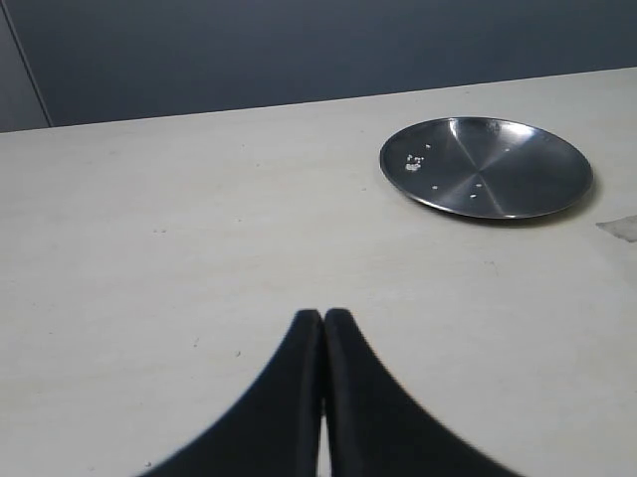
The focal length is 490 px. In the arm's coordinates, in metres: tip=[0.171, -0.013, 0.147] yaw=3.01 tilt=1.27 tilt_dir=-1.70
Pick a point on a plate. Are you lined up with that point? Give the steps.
Plate: at (487, 167)
Where the gripper would land if it went straight down: below the picture
Error right in the picture ≈ 0.169 m
Error up in the picture ≈ 0.348 m
Picture right, in the arm's axes = (cos(yaw), sin(yaw)) = (cos(3.01), sin(3.01)) = (-0.991, 0.131)
Picture up, in the arm's axes = (-sin(yaw), cos(yaw)) = (-0.131, -0.991)
Move = error right × picture right + error up × picture up = 0.169 × (-0.991, 0.131) + 0.348 × (-0.131, -0.991) = (-0.213, -0.323) m
Target = tip + move = (0.171, -0.013) + (-0.213, -0.323) = (-0.042, -0.336) m
Distance to move = √((-0.213)² + (-0.323)²) = 0.387 m
Lined up (within 0.02 m)? 0.387 ≥ 0.02, so no
